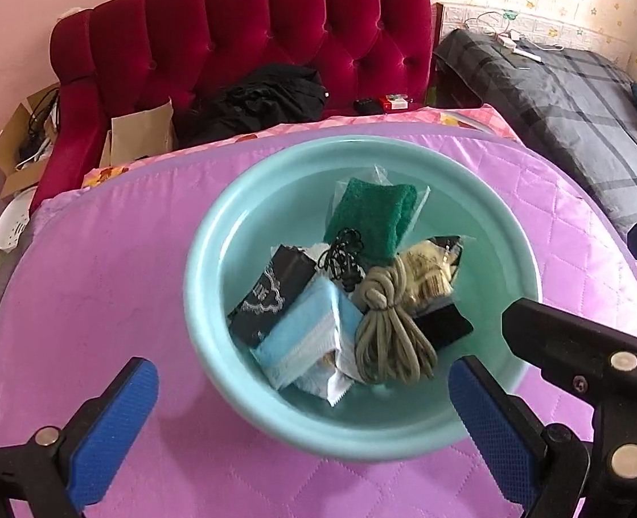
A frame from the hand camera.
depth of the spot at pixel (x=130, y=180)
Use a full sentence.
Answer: In this image, the depth of the spot at pixel (x=130, y=180) is roughly 41.2cm.
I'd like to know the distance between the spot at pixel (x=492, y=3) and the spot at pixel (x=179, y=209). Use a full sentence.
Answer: The direct distance between the spot at pixel (x=492, y=3) and the spot at pixel (x=179, y=209) works out to 147.5cm.
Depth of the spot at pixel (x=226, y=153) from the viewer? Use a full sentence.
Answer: The spot at pixel (x=226, y=153) appears at a camera distance of 43.8cm.
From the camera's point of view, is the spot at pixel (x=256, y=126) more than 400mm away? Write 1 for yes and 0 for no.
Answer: 1
